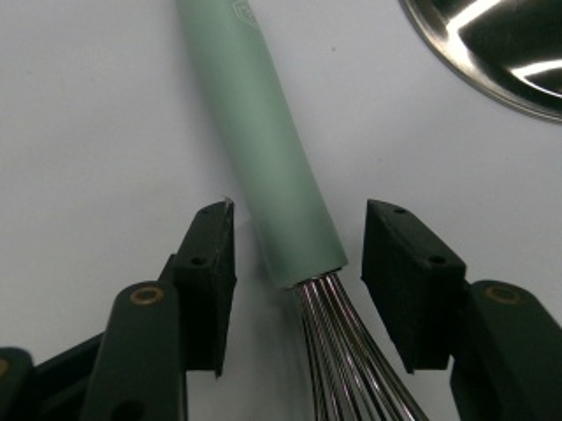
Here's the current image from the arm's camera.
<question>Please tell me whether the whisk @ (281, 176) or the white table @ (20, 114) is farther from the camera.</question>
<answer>white table</answer>
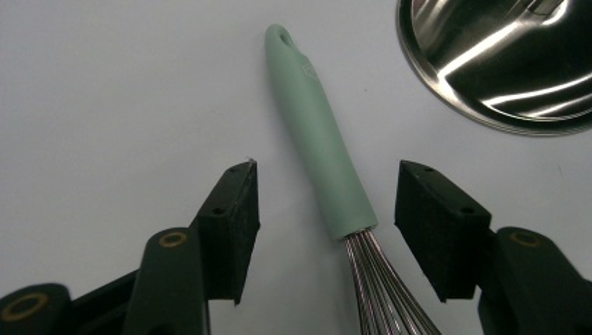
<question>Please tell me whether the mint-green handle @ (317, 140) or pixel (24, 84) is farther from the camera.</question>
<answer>pixel (24, 84)</answer>
